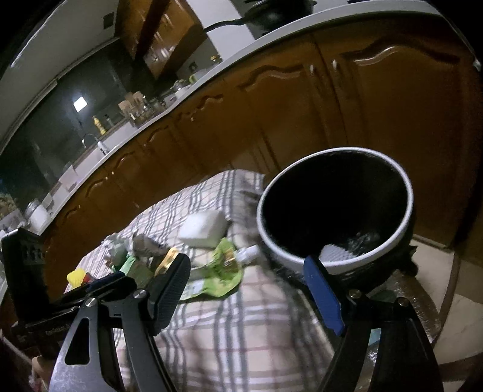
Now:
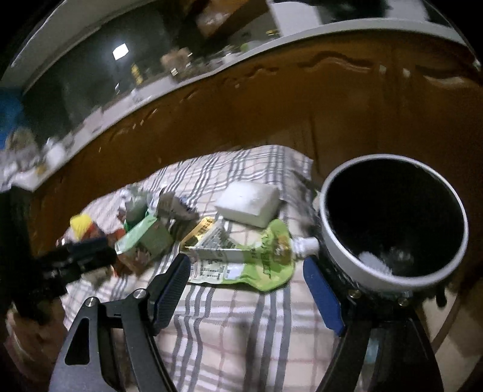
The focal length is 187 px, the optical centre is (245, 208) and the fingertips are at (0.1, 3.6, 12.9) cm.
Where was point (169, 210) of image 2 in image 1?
[143, 249]
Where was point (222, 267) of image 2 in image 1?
[189, 285]
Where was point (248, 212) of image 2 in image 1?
[200, 237]
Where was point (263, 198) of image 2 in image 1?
[209, 223]
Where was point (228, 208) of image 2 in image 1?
[187, 237]
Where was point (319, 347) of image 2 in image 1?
[273, 335]
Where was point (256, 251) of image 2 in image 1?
[207, 267]
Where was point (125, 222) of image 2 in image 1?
[112, 267]
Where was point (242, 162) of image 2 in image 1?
[199, 194]
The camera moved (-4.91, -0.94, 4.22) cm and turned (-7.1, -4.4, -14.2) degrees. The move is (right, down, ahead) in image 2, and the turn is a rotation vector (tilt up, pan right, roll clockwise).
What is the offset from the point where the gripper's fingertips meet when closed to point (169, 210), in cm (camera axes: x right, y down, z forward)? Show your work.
Match in image 1: (143, 249)
Lens distortion: too large to triangulate
Estimated depth: about 24.5 cm
Right of the camera: about -10.6 cm
Down from the camera: about 0.3 cm
Offset = (right, down, depth) - fingertips = (-10.6, 0.3, 24.5) - (0.1, 3.6, 12.9) = (-10.7, -3.3, 11.6) cm
Between the fingers? no
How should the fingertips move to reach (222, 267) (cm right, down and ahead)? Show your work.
Match in image 1: (189, 285)
Lens distortion: too large to triangulate
Estimated depth: about 18.9 cm
Right of the camera: about -2.4 cm
Down from the camera: about 6.2 cm
Offset = (right, down, depth) - fingertips = (-2.4, 6.2, 18.9) - (0.1, 3.6, 12.9) = (-2.5, 2.6, 6.0) cm
Between the fingers? no
